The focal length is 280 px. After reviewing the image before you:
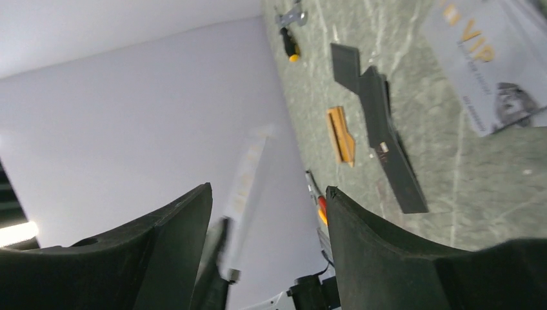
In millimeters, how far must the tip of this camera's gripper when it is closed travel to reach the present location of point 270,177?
748

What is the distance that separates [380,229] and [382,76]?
0.762ft

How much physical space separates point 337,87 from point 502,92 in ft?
0.875

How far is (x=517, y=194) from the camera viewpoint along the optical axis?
0.550 ft

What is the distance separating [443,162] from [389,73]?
0.098 meters

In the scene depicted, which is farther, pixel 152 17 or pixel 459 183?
pixel 152 17

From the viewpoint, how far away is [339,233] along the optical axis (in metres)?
0.111

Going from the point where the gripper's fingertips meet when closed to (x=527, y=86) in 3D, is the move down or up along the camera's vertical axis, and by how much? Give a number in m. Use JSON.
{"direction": "up", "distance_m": 0.053}

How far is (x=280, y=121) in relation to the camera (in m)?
0.894

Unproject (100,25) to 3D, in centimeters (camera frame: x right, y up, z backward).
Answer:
(-44.2, 31.7, -68.6)

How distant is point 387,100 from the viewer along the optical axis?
0.284 m

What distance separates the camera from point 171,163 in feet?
2.822

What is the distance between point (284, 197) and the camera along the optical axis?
90.1 centimetres

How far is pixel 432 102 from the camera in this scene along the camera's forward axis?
219 mm

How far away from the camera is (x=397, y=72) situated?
253mm

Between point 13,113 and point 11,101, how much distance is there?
3.7cm

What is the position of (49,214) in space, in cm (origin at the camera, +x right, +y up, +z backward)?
(-68.2, -18.1, -82.4)

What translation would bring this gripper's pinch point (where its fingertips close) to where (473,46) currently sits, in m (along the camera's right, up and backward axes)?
(0.121, 0.082, -0.015)

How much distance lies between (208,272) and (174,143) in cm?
73.4

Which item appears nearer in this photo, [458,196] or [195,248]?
[195,248]

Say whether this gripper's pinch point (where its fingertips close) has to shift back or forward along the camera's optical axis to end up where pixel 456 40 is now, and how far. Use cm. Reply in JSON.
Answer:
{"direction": "forward", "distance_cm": 2.6}

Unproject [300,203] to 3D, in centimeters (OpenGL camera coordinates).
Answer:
(7.2, -16.0, -90.8)

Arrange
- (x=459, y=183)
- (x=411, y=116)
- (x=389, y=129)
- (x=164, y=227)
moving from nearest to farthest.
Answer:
(x=164, y=227), (x=459, y=183), (x=411, y=116), (x=389, y=129)

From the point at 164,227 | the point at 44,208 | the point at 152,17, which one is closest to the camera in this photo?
the point at 164,227

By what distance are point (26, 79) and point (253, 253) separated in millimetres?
843

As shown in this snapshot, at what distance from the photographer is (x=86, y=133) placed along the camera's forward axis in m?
0.827

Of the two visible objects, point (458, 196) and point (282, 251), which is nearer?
point (458, 196)
